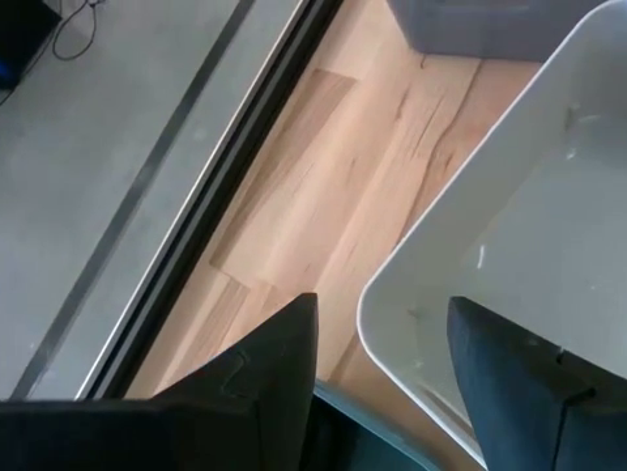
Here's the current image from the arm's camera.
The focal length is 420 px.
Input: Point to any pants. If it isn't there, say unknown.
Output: unknown
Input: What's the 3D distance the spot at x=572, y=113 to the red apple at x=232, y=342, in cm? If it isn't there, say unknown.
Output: unknown
Input: Where in the image do you see a white bin, and how far from the camera (in cm)? If it isn't there, say unknown.
Output: x=576, y=249, 22.2 centimeters
